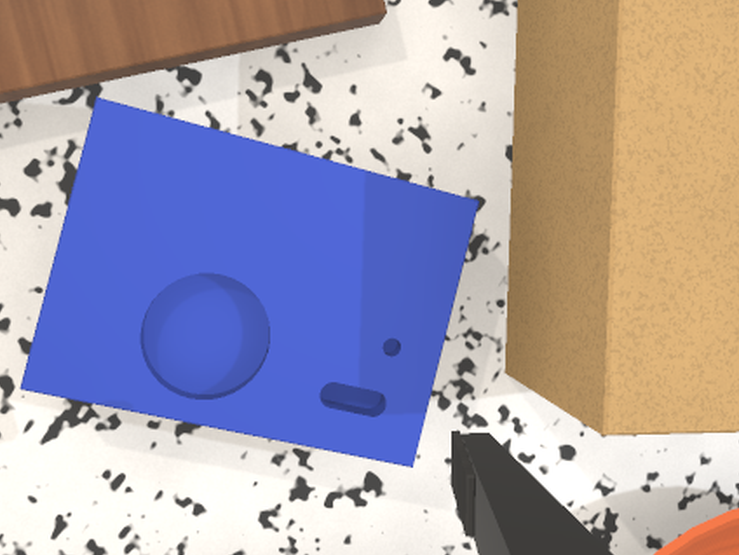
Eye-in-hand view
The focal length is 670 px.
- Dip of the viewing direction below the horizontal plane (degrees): 78 deg
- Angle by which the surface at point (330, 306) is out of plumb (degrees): 90 deg
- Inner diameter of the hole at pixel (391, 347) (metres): 0.005 metres
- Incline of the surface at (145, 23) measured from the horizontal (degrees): 0 deg
